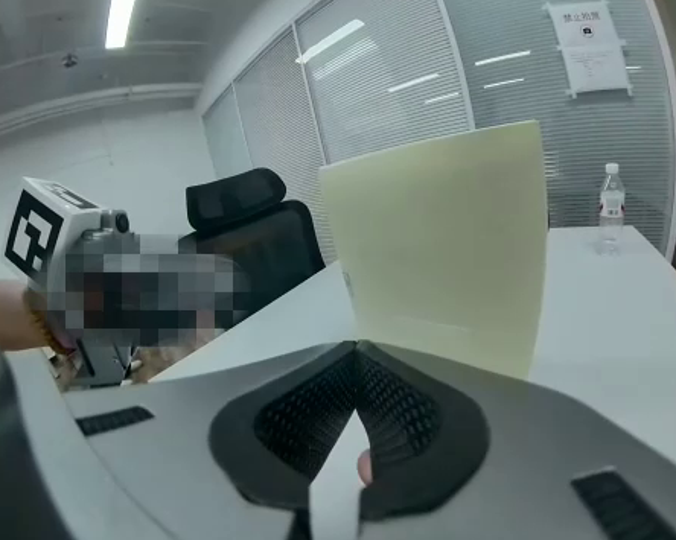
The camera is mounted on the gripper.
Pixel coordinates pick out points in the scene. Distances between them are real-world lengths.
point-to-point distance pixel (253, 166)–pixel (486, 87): 2.3 m
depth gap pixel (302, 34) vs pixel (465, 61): 0.4 m
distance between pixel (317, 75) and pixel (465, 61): 1.0 m
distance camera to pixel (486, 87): 0.8 m
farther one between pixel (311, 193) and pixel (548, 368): pixel (311, 193)
